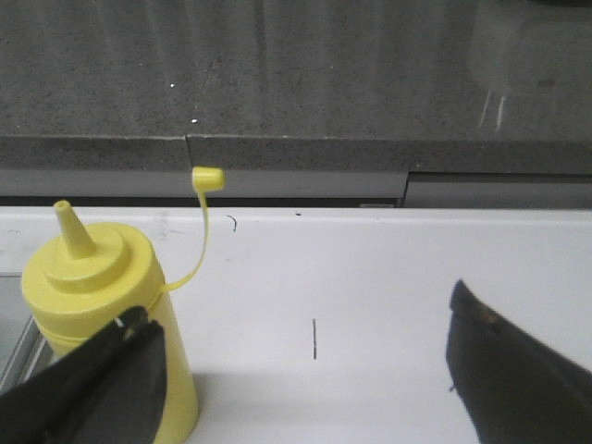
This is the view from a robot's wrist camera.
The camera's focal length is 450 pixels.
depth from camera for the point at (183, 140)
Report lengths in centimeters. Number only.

43.6

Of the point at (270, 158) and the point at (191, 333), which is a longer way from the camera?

point at (270, 158)

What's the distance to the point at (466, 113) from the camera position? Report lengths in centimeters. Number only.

47.4

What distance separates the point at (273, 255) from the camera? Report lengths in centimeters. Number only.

44.7

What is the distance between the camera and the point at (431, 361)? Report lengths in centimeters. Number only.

36.2

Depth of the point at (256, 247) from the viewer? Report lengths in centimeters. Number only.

45.6

